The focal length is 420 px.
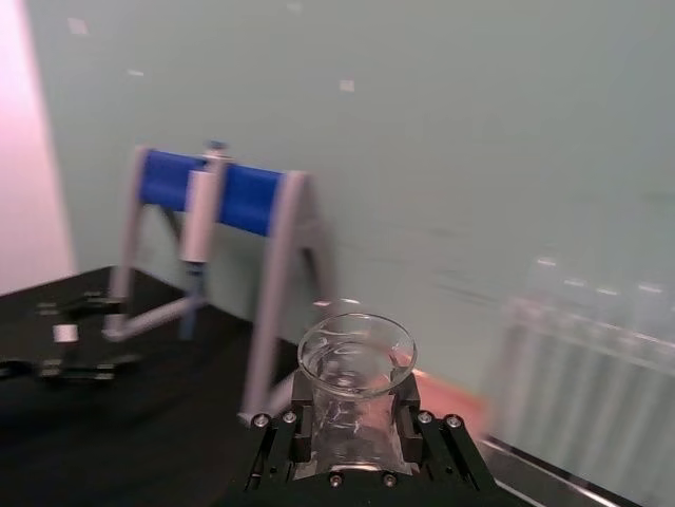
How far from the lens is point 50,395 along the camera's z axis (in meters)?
0.480

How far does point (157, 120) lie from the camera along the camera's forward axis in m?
0.673

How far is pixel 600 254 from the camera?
35.1cm

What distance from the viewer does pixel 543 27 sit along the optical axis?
332 mm

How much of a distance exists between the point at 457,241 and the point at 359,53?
0.728 feet

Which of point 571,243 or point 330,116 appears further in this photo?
point 330,116

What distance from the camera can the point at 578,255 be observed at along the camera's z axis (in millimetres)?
362

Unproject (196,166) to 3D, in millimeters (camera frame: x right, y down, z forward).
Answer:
(-165, -104, 494)

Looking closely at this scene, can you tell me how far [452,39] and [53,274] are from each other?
3.410 feet

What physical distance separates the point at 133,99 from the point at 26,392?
0.477 metres

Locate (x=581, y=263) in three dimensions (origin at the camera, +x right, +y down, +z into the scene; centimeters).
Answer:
(21.6, 0.9, 36.1)

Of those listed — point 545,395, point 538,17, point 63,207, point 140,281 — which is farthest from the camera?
point 63,207

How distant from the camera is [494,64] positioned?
361 mm

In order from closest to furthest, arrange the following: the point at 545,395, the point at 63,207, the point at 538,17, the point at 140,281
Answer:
the point at 538,17, the point at 545,395, the point at 140,281, the point at 63,207

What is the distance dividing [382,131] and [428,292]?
0.182 metres

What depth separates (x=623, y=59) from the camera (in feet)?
1.010

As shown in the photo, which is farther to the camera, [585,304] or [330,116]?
[330,116]

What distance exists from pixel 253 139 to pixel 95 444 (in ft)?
1.306

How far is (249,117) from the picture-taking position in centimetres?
55.4

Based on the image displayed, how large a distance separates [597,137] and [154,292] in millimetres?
698

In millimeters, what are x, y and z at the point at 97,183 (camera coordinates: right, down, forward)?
(-490, -145, 850)

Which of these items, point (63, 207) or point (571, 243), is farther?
point (63, 207)

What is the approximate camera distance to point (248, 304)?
660mm
